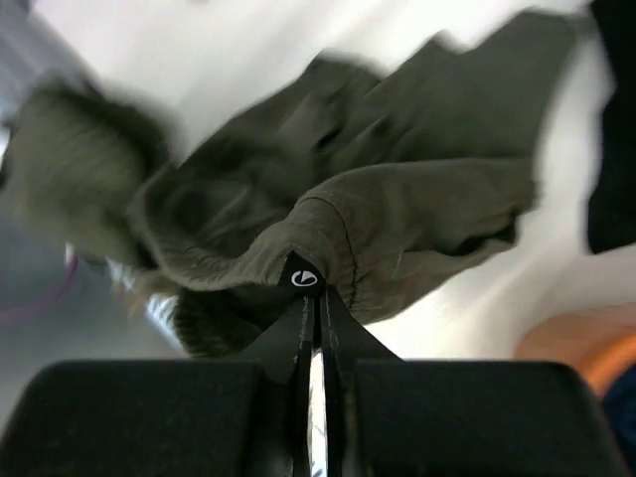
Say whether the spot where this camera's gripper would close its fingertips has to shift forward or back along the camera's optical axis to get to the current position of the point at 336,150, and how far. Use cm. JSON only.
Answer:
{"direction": "forward", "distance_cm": 18.3}

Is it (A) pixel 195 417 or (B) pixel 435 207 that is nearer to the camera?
(A) pixel 195 417

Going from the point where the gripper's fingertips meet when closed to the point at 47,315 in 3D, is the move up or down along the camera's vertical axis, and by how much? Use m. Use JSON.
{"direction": "down", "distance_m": 0.061}

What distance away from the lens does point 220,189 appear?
321 millimetres

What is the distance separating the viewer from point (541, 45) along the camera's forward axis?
1.129 feet

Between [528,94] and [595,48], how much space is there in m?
0.08

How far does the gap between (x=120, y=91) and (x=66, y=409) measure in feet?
1.54

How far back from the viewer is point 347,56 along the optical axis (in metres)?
0.38

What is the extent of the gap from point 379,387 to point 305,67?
0.40 metres

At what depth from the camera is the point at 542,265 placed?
1.150 feet

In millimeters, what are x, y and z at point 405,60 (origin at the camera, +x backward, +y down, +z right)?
(-372, -176, 81)

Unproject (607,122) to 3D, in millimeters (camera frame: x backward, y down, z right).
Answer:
(-344, -107, 256)

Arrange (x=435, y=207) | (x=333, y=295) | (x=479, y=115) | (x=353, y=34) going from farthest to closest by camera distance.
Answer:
(x=353, y=34)
(x=479, y=115)
(x=435, y=207)
(x=333, y=295)

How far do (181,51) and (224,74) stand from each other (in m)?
0.06

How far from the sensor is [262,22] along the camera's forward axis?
397 millimetres

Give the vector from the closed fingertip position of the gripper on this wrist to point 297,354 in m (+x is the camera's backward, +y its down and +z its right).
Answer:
(0.066, 0.004, -0.003)

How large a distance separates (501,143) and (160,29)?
1.207 ft

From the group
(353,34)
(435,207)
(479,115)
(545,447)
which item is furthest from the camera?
(353,34)

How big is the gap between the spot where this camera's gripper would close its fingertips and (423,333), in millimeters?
246

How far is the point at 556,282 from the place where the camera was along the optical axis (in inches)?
13.71

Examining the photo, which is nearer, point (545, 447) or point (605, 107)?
point (545, 447)

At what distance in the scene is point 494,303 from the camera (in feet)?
1.17

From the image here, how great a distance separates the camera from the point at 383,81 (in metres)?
0.35

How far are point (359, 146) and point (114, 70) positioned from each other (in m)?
0.30

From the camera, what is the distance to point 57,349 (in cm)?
42.1

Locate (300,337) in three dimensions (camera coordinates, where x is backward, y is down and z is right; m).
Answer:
(-0.093, 0.023, -0.005)

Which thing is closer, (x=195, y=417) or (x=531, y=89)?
(x=195, y=417)
